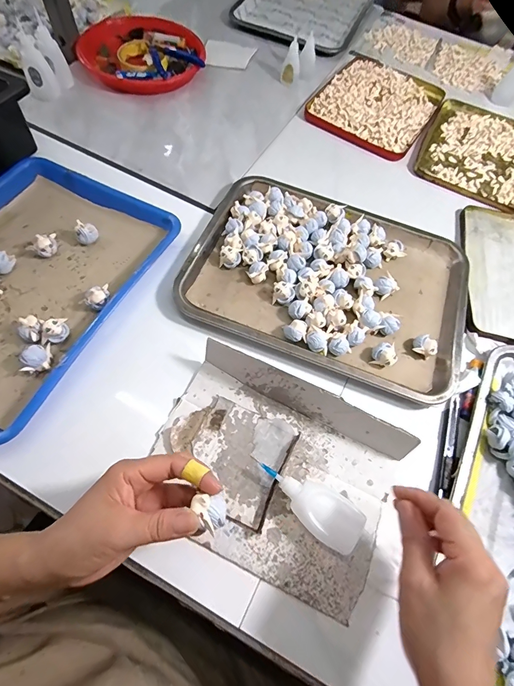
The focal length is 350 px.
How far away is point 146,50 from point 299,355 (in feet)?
2.22

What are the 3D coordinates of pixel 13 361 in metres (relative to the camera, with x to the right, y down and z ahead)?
(-0.268, 0.020, 0.391)

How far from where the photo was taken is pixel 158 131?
570 mm

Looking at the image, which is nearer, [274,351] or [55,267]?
[274,351]

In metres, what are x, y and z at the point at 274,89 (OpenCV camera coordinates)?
(0.032, -0.464, 0.650)

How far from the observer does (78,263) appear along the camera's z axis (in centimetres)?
45.0

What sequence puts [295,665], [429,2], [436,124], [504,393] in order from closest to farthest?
[295,665] → [504,393] → [436,124] → [429,2]

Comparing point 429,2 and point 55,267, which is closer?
point 55,267

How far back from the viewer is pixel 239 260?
0.45 metres

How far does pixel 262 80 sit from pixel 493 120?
1.400ft

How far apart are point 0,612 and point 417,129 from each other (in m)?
0.80

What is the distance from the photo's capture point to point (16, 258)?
44.5 centimetres

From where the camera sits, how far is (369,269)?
1.552ft

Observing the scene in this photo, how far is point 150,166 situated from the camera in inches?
21.47

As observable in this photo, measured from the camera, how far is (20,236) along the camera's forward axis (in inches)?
18.63

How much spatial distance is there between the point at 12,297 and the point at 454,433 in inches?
20.97

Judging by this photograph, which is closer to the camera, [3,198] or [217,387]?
[217,387]

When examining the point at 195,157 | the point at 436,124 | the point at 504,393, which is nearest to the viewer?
the point at 504,393

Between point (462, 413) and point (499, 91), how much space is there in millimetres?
665

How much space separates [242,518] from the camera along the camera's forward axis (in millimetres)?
329

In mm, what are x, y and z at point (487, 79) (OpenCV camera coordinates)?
(460, -527, 709)

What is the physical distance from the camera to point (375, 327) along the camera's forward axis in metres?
0.42

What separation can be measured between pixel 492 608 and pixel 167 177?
0.59 m
